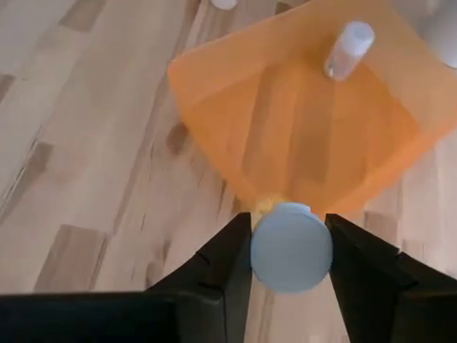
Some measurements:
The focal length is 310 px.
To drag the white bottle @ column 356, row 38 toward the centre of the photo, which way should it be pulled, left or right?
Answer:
left
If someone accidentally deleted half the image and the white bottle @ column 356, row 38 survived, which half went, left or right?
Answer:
left
